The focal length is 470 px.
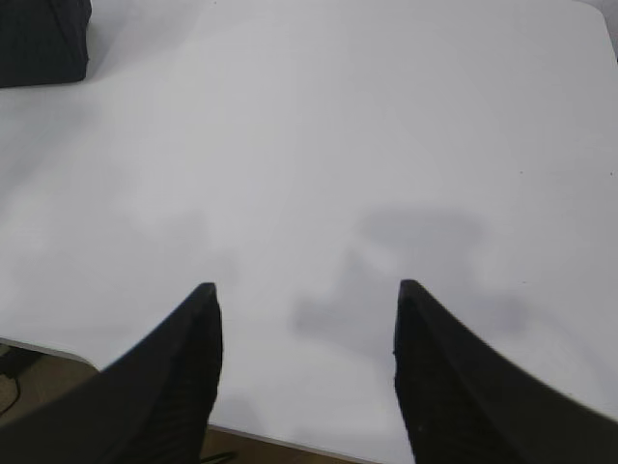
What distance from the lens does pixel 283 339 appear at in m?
0.35

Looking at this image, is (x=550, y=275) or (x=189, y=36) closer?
(x=550, y=275)

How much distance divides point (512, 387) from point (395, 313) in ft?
0.95

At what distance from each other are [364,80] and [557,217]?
0.23 m

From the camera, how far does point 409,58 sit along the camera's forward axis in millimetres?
530

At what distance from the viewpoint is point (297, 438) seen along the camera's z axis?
310mm

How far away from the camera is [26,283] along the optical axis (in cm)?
37.0

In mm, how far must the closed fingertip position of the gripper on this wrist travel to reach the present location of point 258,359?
233

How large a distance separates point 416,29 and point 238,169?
0.29 meters

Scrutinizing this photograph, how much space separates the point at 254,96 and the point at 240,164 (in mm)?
94

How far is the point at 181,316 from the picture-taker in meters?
0.10

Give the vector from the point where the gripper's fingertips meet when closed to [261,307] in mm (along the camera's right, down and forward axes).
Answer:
(-37, 45, 239)

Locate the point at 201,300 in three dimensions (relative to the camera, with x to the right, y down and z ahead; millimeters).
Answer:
(-24, 19, 104)

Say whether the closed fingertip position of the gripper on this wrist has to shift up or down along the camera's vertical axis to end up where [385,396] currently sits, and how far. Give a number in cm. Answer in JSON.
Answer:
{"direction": "down", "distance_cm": 9.8}

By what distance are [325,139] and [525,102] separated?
0.697 feet

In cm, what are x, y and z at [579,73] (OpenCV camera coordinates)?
(29.0, -15.3, 51.7)

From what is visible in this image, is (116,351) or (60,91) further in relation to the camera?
(60,91)

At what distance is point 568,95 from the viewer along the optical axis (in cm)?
49.8

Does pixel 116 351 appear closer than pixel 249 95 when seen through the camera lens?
Yes

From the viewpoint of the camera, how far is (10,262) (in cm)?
38.0

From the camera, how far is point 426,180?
0.43m

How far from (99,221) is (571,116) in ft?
1.50

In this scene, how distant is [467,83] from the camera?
1.662 ft

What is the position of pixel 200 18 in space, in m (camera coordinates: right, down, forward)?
(-0.133, -0.235, 0.572)

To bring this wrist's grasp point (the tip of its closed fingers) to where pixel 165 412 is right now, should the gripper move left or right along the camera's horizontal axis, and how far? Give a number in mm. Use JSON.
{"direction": "left", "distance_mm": 22}
